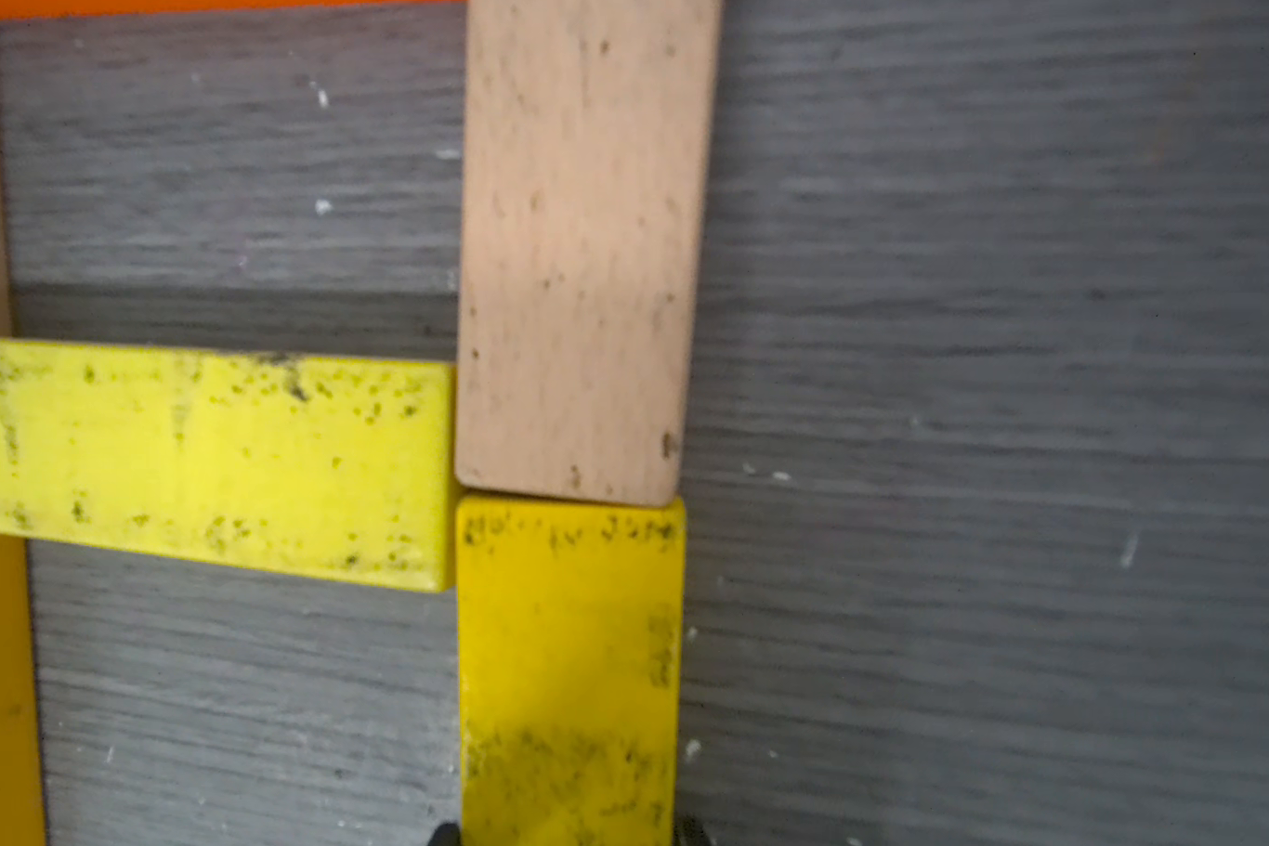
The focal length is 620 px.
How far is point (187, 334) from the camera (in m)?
0.10
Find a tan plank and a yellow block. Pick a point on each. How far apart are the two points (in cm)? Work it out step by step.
Tan plank: pixel (591, 75), depth ~ 7.2 cm
Yellow block: pixel (566, 570), depth ~ 8.0 cm
Gap in the image plane ~ 5.4 cm
Depth gap = 8.0 - 7.2 = 0.8 cm
Total distance = sqrt(gap in the image plane**2 + depth gap**2) = sqrt(5.4**2 + 0.8**2) = 5.5 cm
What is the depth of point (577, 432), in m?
0.08
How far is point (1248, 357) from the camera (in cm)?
7.2
